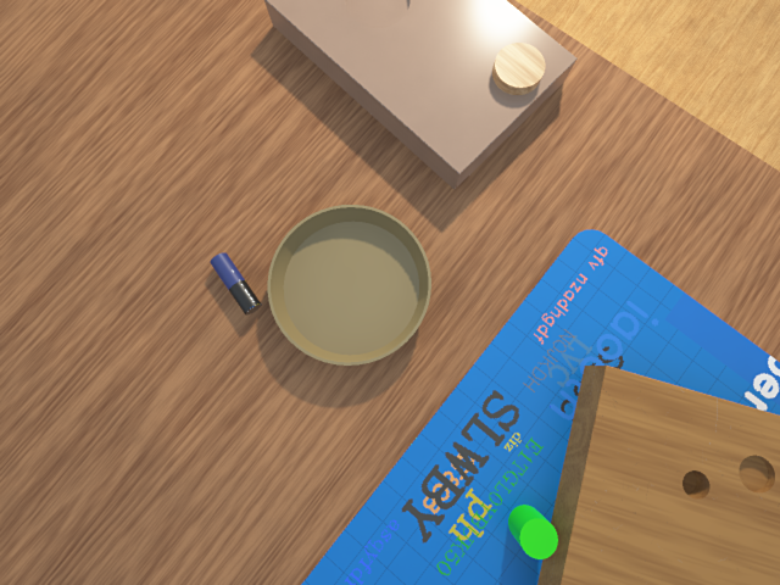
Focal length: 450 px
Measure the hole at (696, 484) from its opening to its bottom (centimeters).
1.3

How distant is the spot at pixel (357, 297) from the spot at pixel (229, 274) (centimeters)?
9.8

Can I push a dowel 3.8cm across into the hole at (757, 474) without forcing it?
no

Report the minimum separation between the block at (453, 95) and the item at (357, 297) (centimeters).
5.5

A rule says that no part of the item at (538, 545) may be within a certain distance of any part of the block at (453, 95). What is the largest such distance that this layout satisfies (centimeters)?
24.2

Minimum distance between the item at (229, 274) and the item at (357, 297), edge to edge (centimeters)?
1.3

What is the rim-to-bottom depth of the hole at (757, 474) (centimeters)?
0.6

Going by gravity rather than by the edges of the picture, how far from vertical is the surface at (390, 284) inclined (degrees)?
90

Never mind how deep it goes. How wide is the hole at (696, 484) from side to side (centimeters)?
1.7

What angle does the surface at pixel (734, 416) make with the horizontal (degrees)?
0

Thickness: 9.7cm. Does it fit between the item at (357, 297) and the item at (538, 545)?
yes

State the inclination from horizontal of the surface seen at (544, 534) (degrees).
0

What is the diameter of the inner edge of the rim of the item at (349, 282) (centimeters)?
11.6

